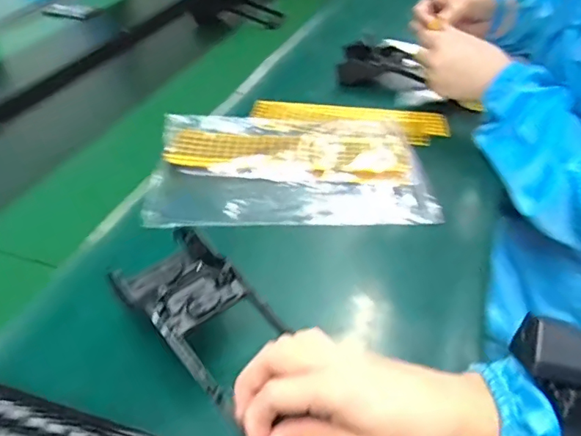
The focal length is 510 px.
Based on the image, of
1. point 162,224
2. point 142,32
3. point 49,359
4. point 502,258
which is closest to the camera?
point 49,359

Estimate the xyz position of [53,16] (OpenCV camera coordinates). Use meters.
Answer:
(-0.523, -0.444, 1.099)

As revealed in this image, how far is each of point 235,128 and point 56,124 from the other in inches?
11.86

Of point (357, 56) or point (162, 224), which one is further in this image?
point (357, 56)

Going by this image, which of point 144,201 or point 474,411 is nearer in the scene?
point 474,411

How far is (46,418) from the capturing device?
314mm

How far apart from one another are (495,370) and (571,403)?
0.048 meters

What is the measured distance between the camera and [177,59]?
1029mm

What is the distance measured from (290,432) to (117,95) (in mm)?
666

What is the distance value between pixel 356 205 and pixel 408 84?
0.275 metres

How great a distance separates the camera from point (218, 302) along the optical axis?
0.366 meters

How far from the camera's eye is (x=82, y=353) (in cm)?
39.0

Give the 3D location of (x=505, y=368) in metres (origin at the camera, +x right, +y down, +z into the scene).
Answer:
(0.128, 0.090, 0.309)

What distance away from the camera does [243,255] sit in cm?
51.1

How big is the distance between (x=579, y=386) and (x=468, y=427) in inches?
2.42

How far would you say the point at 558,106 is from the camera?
547mm

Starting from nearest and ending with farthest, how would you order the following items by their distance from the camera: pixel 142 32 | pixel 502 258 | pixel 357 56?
pixel 502 258
pixel 357 56
pixel 142 32

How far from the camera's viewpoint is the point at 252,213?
0.517 metres

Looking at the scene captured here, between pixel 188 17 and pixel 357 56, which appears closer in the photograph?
pixel 357 56

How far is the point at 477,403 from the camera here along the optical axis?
0.291 m

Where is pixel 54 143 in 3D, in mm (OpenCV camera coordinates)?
(-350, -111, 740)

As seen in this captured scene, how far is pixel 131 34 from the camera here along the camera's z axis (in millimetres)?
998

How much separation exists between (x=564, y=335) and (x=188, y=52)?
0.922 m
